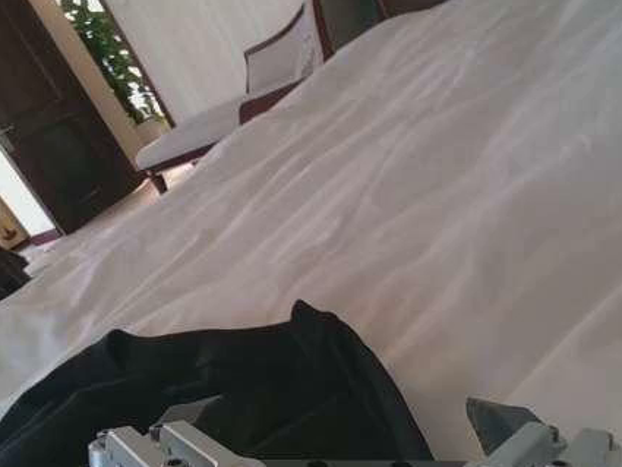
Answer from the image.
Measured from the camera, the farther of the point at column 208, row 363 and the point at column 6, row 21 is the point at column 6, row 21.
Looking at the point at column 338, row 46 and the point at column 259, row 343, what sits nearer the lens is the point at column 259, row 343.
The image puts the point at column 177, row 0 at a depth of 4.01 m.
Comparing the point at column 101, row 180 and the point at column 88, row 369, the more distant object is the point at column 101, row 180.
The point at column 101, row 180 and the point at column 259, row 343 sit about 4.93 m from each other.
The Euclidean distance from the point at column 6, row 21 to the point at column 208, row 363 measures 5.02 m.
